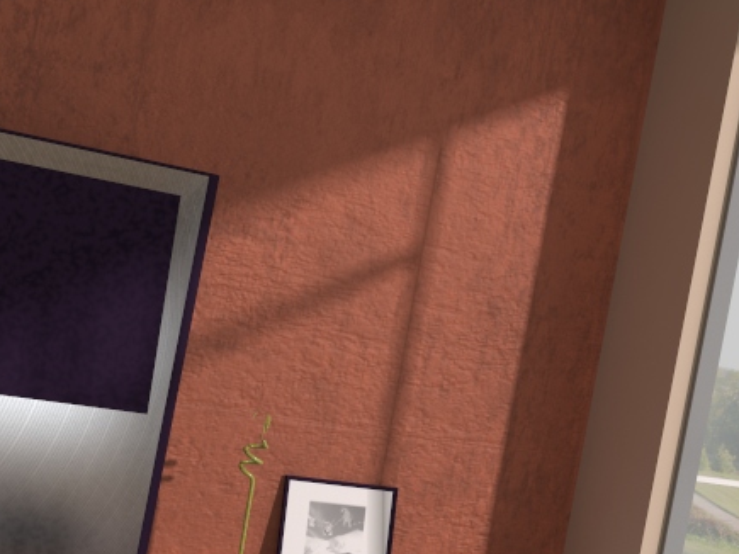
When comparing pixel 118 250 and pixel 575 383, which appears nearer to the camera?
pixel 118 250

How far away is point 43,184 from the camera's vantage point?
4.99m

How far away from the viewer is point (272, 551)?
5.75 metres

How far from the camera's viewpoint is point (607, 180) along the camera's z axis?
618cm

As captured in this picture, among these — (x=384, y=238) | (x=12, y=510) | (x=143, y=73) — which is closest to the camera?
(x=12, y=510)

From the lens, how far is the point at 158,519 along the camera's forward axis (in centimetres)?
559

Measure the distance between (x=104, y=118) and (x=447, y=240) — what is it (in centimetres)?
137

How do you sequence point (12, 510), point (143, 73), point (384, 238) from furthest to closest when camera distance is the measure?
1. point (384, 238)
2. point (143, 73)
3. point (12, 510)

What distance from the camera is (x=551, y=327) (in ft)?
20.1

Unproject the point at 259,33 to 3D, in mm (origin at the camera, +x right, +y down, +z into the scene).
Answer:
(-388, -874, 5626)

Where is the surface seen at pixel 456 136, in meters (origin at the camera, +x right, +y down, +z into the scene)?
(0.34, -0.54, 5.92)

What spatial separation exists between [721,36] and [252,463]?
2.41 m

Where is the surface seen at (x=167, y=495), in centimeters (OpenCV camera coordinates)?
(-73, 80, 560)

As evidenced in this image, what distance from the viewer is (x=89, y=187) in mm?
5043

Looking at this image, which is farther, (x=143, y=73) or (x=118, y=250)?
(x=143, y=73)

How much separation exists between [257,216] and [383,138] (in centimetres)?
57

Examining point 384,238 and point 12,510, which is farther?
point 384,238

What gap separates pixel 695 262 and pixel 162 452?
2.11 meters

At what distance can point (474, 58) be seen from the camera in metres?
5.93

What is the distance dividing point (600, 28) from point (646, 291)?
3.55ft

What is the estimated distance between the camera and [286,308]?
572cm

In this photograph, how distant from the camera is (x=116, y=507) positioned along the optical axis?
5060mm

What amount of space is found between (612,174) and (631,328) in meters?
0.65
